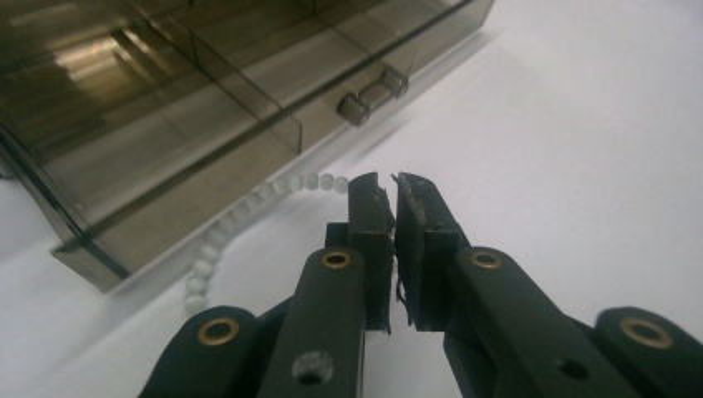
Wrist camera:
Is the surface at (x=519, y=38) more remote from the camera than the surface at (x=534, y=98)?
yes

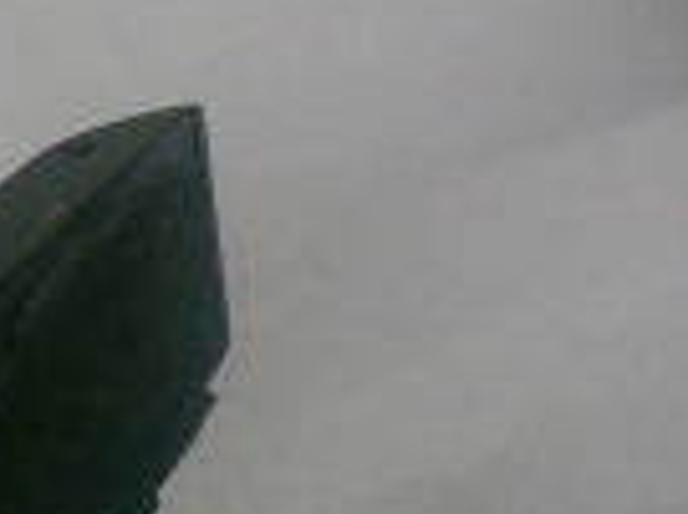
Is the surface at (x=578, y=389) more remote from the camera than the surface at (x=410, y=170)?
no

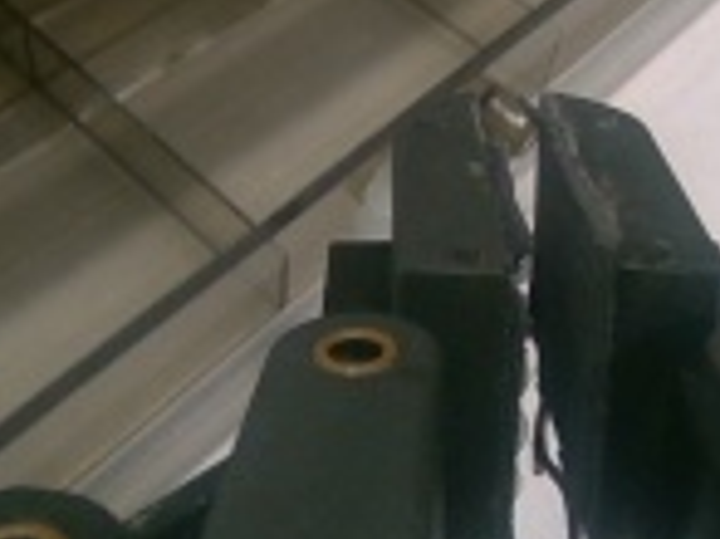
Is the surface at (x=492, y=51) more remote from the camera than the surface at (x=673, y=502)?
yes

